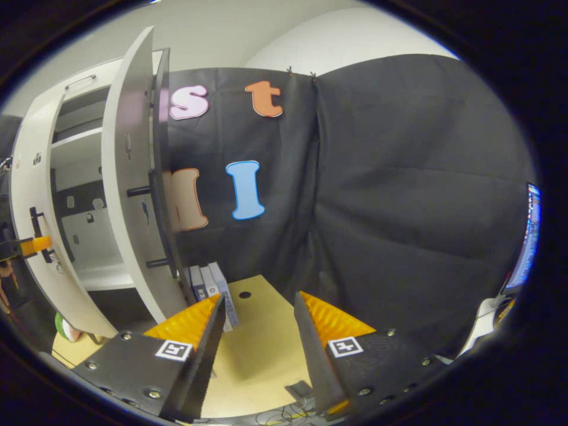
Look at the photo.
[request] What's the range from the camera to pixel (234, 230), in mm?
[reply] 820 mm, roughly.
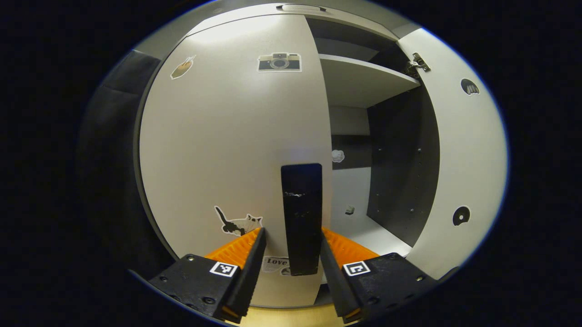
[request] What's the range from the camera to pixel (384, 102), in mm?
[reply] 325 mm, roughly.
